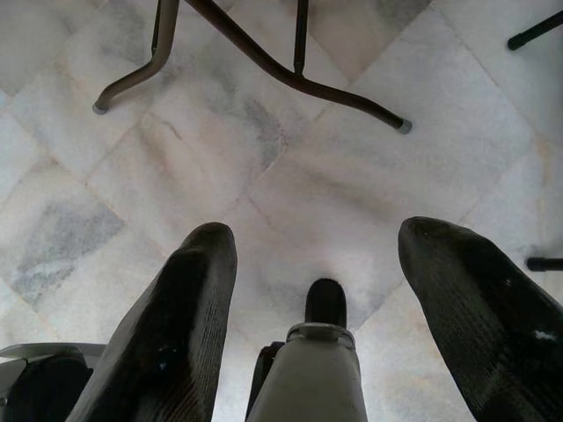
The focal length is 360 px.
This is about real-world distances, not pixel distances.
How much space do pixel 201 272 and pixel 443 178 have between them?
0.642 metres

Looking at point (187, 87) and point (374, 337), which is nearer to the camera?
point (374, 337)

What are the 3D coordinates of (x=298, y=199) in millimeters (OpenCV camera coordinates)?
(32, -19, 653)

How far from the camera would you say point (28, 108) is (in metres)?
0.770

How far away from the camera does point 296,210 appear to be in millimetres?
650

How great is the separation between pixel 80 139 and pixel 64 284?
29.6cm

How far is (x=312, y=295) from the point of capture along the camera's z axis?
0.609m

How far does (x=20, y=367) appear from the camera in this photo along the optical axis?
326 mm

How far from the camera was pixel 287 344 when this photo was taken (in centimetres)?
35.9

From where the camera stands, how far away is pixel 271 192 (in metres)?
0.661

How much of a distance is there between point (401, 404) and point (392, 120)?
0.480 meters

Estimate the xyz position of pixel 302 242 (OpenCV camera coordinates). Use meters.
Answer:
(0.037, 0.059, 0.641)

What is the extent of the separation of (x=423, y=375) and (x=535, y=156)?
427 millimetres

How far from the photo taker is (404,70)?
66.4 cm

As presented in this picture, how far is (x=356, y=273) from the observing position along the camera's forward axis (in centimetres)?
62.2

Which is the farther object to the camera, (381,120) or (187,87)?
(187,87)

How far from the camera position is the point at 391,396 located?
1.936 ft

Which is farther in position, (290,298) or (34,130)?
(34,130)

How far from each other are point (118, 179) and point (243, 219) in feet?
0.890

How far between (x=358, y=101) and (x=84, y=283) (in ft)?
1.989

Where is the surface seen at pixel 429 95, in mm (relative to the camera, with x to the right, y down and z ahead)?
(274, -211, 652)
